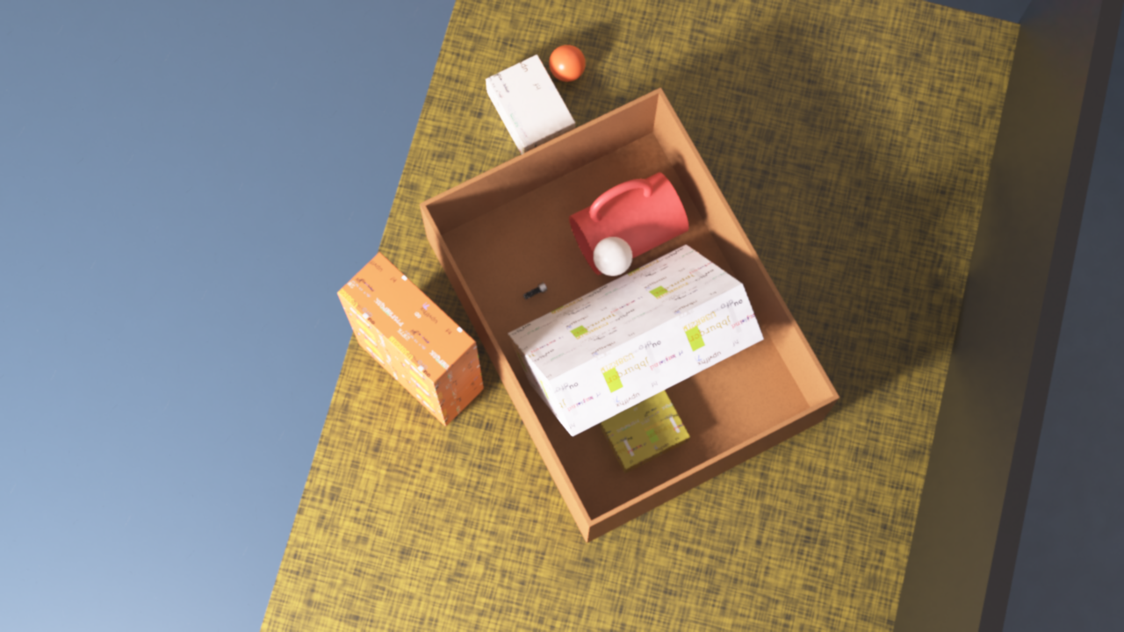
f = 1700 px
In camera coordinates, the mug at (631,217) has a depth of one hundred ninety centimetres.
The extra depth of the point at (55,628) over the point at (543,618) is seventy-seven centimetres.
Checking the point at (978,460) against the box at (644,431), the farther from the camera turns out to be the box at (644,431).
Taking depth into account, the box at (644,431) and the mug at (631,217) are twenty-four centimetres apart.
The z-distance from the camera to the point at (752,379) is one hundred ninety-three centimetres.
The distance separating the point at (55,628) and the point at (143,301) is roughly fifty-four centimetres.
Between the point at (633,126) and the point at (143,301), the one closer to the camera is the point at (633,126).
